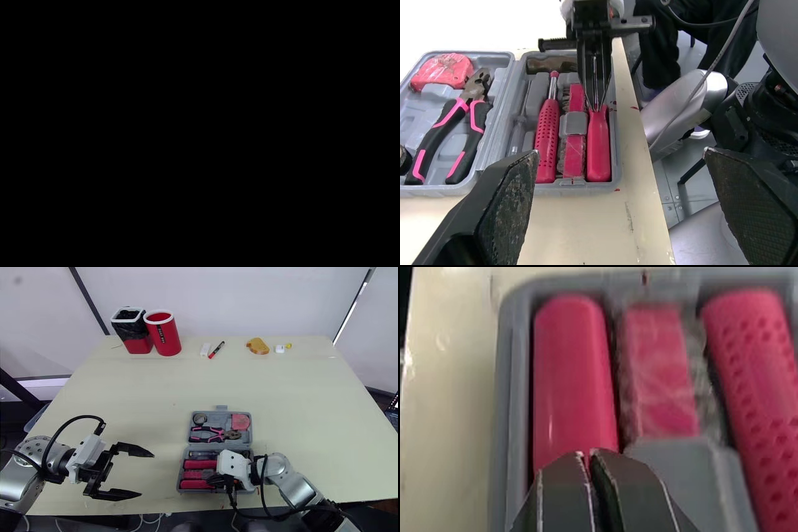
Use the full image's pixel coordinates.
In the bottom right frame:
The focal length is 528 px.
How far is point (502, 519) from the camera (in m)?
0.120
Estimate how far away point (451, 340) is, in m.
0.171
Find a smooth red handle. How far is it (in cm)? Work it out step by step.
Position in the image: (574, 384)
Edges: (532, 386), (613, 386)
Size in pixels = 613 - 532 = 81 px
True size ~ 2.1 cm
Depth = focal length * true size / size in pixels = 528 * 2.1 / 81 = 13.7 cm
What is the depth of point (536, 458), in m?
0.125
